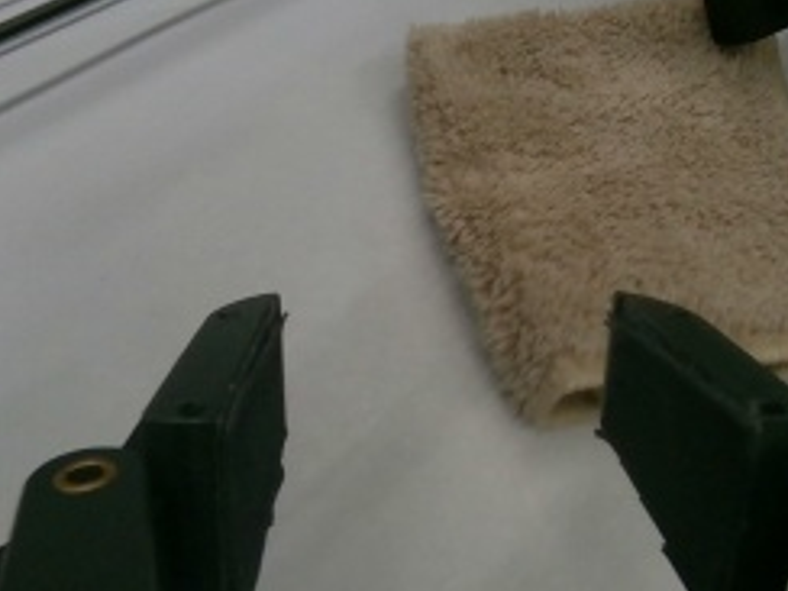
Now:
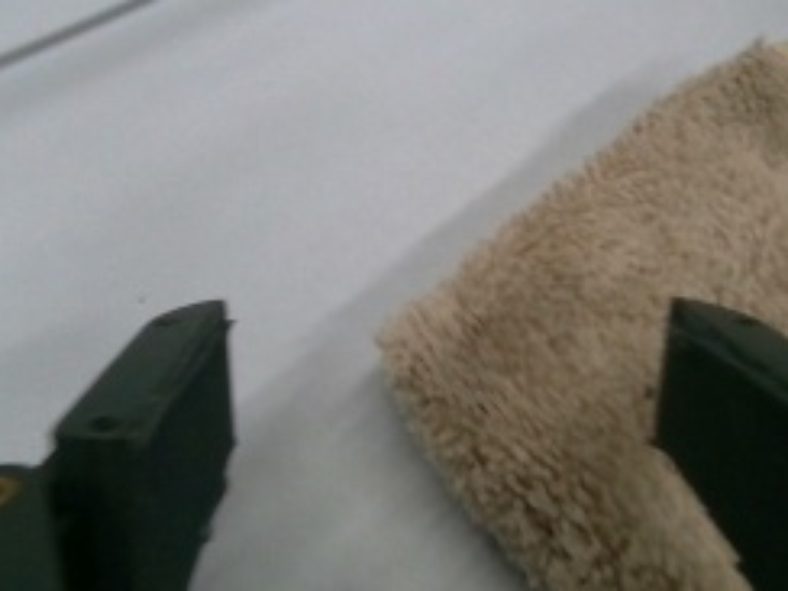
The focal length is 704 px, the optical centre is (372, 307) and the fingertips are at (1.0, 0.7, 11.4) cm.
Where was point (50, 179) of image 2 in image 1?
[26, 201]
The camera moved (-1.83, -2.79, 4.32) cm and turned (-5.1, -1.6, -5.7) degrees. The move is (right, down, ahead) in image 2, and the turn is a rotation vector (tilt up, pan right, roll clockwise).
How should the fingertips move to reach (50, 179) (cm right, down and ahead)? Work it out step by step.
In image 1: (26, 201)
Lens distortion: small
With the camera's turn undone = (26, 201) rotated by (5.1, 1.6, 5.7) degrees = (59, 104)
Shift in y = 104 - 179 = -75 px
Pixels from centre = 104 - 307 = -203 px
Depth = (focal length * move down - pixels from centre * move ahead) / shift = (704 * (-2.79) - (-203) * 4.32) / (-75) = (-1964.16 - (-876.96)) / (-75) = -1087.2 / (-75) = 14.5 cm
Right of the camera = (x - centre x) * depth / focal length = (50 - 372) * 14.5 / 704 = -6.6 cm
Down from the camera = (y - centre y) * depth / focal length = (179 - 307) * 14.5 / 704 = -2.6 cm
From the fingertips = (right, down, depth) - fingertips = (-6.6, -2.6, 14.5) - (1.0, 0.7, 11.4) = (-7.6, -3.3, 3.1) cm
Between the fingers? no
